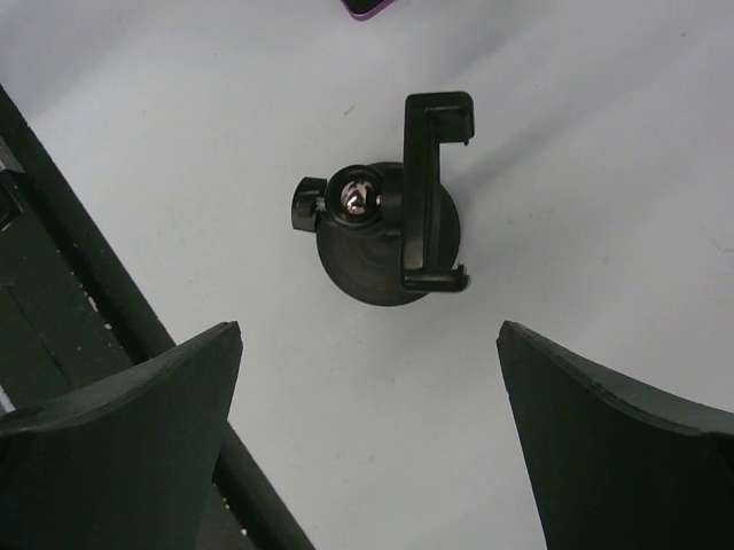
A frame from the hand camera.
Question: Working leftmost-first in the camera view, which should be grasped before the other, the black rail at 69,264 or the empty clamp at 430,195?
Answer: the black rail

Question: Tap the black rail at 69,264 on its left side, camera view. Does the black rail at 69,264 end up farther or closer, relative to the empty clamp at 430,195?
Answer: closer

